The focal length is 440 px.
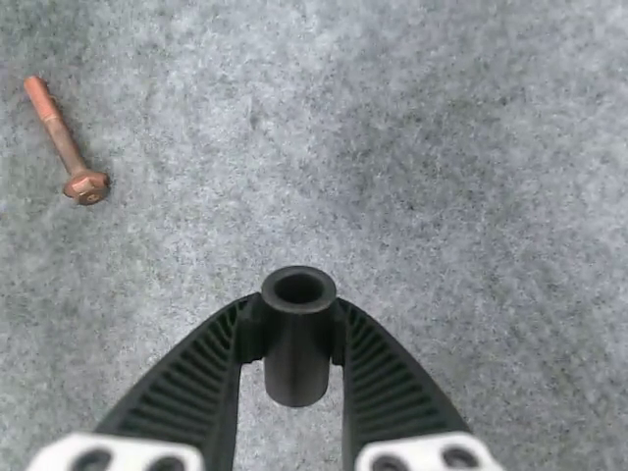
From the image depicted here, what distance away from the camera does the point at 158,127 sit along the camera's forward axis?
0.217 metres

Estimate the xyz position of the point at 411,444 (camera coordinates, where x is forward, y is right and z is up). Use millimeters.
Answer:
(77, 15, -36)

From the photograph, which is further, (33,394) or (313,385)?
(33,394)

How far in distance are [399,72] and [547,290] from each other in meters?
0.111

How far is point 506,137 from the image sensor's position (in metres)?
0.184

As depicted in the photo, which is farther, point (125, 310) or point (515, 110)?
point (125, 310)

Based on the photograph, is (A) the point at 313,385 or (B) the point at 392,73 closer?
(A) the point at 313,385

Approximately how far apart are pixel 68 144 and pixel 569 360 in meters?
0.249

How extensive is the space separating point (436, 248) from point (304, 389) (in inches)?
3.52

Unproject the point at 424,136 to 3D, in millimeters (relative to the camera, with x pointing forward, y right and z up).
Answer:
(191, 44, 43)

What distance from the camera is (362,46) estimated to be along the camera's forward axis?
19.6cm

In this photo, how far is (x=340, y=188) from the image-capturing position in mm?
198

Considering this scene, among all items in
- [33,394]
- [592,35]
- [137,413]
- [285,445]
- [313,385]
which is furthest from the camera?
[33,394]

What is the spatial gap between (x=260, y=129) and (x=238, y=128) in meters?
0.011

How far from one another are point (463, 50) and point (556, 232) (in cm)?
8.5

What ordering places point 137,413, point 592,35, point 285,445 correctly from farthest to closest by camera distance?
point 285,445, point 592,35, point 137,413

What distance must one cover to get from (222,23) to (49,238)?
0.140 metres

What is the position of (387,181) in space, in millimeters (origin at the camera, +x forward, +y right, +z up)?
(194, 28, 24)

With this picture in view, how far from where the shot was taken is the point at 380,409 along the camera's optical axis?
9.0cm

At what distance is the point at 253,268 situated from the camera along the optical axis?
0.206 meters

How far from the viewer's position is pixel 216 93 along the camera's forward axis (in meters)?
0.211

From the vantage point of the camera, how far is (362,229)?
7.71 inches

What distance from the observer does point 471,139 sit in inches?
7.36
